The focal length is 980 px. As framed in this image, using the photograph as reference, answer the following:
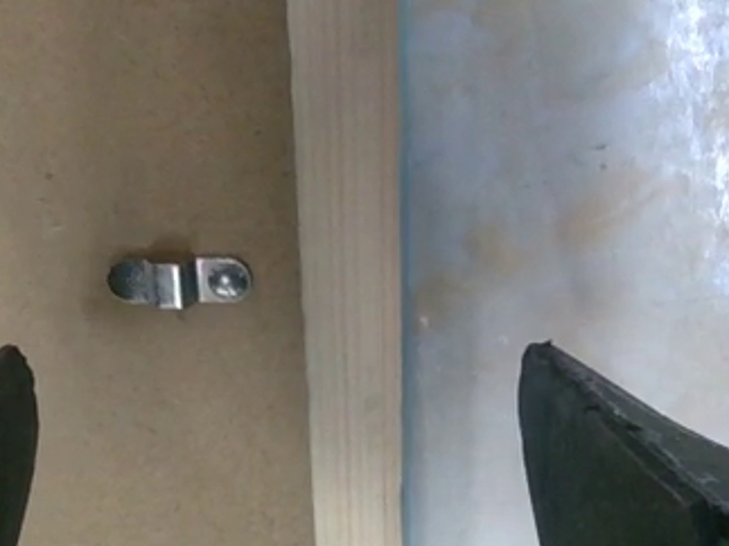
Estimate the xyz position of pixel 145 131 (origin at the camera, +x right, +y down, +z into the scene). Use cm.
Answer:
(-3.4, -2.2, 15.0)

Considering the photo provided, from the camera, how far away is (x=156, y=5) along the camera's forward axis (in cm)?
14.3

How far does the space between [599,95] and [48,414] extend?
0.108m

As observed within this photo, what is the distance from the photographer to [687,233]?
0.156m

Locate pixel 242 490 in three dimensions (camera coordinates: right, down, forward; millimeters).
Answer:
(-22, 39, 176)

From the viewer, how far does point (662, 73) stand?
14.7cm

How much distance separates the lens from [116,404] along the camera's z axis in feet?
0.559

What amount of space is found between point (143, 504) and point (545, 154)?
0.096 m

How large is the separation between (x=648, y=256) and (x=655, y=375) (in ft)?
0.072

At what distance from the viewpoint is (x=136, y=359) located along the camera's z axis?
6.55 inches

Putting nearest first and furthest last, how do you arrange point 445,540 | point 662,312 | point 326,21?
1. point 326,21
2. point 662,312
3. point 445,540

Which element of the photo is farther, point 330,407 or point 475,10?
point 330,407

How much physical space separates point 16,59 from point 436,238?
0.072m

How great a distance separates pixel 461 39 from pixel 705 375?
0.070 m

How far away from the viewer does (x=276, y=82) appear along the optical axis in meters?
0.145

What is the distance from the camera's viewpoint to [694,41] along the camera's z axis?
144mm

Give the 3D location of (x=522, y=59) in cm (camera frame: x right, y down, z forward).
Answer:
(2.4, -3.2, 14.7)

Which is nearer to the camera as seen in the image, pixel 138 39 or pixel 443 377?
pixel 138 39

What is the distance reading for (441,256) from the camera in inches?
6.34

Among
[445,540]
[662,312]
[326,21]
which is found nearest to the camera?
[326,21]

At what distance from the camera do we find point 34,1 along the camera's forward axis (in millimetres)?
143

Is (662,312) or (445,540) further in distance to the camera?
(445,540)
